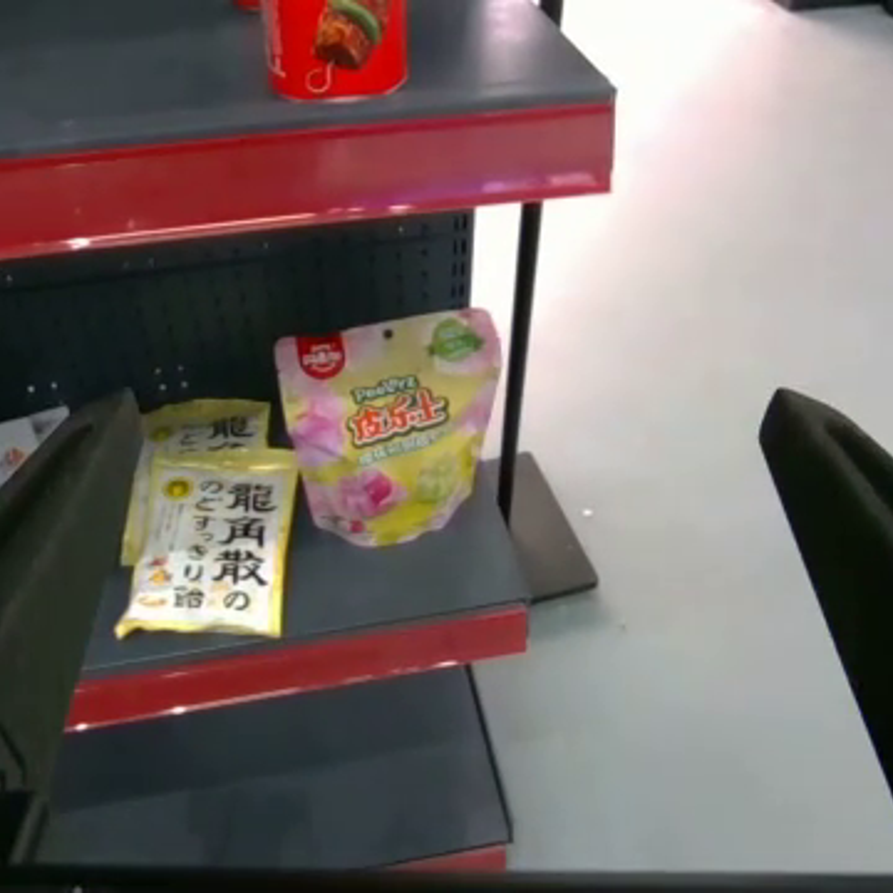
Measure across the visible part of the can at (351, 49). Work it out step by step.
True size: about 5.9 cm
Edge pixels: (269, 49), (405, 49)
Apparent size = 405 - 269 = 136 px
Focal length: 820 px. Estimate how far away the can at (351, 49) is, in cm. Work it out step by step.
Distance = focal length * true size / apparent size = 820 * 5.9 / 136 = 35.6 cm
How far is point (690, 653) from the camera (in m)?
1.232
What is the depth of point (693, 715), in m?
1.169
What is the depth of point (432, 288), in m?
0.799
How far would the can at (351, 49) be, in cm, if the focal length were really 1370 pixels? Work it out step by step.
Distance = focal length * true size / apparent size = 1370 * 5.9 / 136 = 59.4 cm
